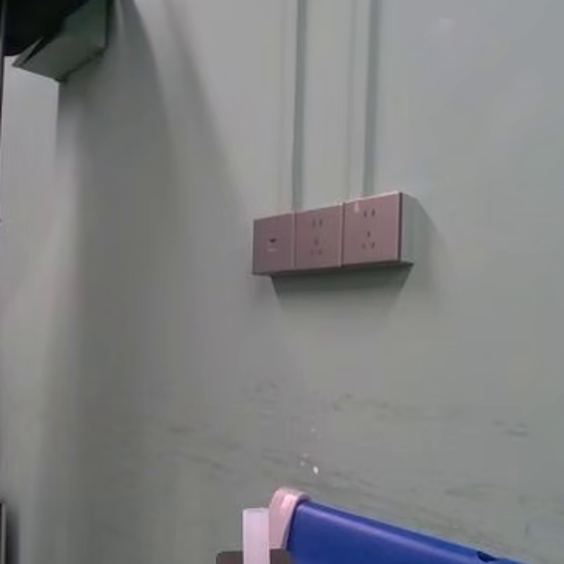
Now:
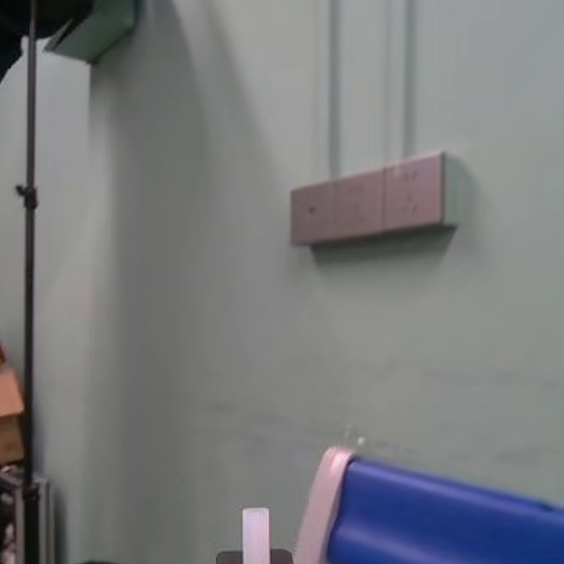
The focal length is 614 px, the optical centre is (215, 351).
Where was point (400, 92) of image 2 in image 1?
[361, 131]
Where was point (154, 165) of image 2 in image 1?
[120, 186]
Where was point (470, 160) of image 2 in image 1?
[426, 201]
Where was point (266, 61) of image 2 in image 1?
[233, 92]
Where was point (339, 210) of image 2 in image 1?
[300, 242]
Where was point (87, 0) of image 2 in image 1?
[58, 21]
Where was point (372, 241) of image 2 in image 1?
[331, 274]
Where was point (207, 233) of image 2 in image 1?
[170, 257]
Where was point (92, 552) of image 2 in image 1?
out of view
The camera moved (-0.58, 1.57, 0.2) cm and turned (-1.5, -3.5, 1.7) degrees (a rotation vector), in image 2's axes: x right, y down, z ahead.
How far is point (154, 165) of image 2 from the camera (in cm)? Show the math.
Same point in image 1: (120, 186)
Lens distortion: small
Corrected for the turn = (120, 186) rotated by (1.5, 3.5, -1.7) degrees = (152, 172)
Shift in y = 172 - 165 = 7 px, too small to triangulate
Depth: about 130.9 cm
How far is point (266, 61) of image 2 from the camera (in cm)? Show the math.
Same point in image 1: (233, 92)
Lens distortion: small
Corrected for the turn = (233, 92) rotated by (1.5, 3.5, -1.7) degrees = (263, 71)
Shift in y = 71 - 61 = 10 px
Pixels from centre = 71 - 351 = -280 px
Depth = (focal length * move down - pixels from centre * move ahead) / shift = (614 * 1.57 - (-280) * 0.2) / 10 = (963.98 - (-56)) / 10 = 1019.98 / 10 = 102.0 cm
